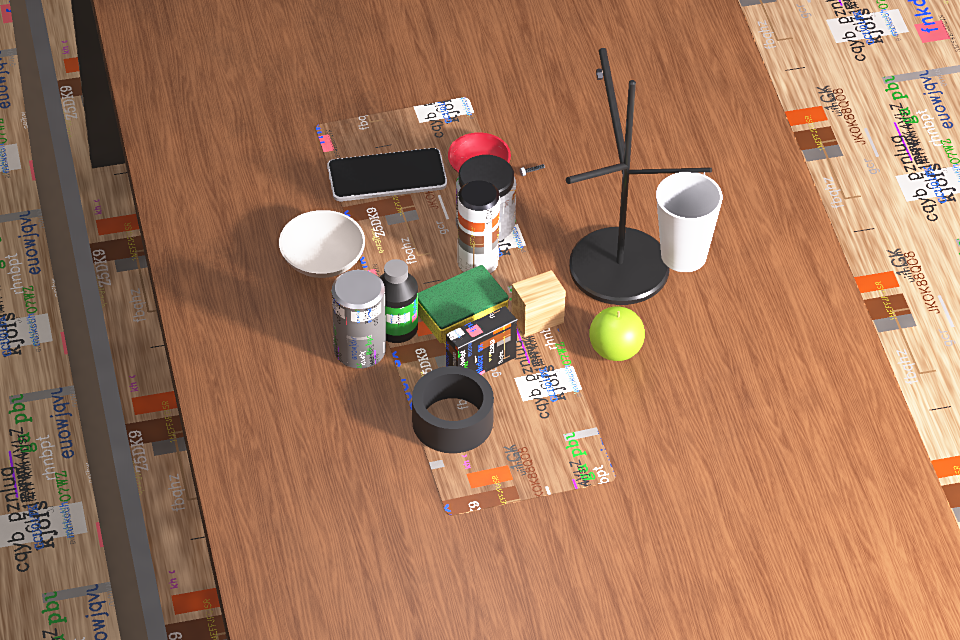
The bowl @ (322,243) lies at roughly 3.96 meters from the camera.
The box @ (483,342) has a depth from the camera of 3.78 meters.
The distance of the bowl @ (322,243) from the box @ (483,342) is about 0.31 meters.
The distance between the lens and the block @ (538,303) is 3.83 meters.
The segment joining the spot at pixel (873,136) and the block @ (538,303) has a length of 1.39 meters.
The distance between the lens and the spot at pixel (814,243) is 3.98 meters.
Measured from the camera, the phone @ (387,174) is 4.04 meters away.
